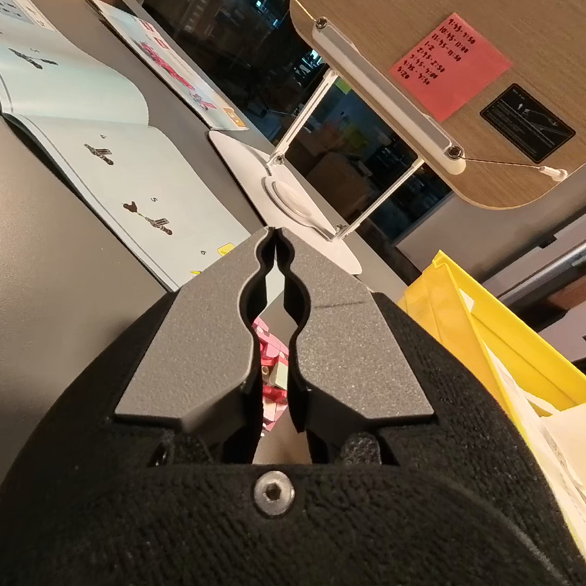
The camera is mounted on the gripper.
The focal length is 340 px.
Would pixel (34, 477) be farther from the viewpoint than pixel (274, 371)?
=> no
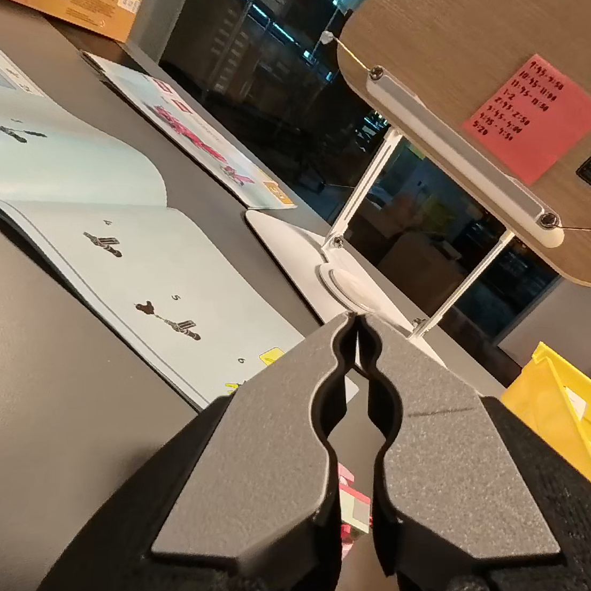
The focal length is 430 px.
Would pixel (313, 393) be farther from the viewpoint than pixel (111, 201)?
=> no
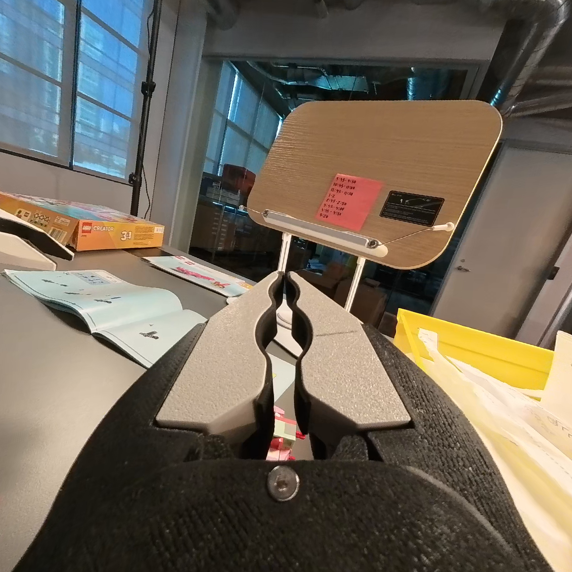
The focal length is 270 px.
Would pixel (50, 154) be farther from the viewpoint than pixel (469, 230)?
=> no
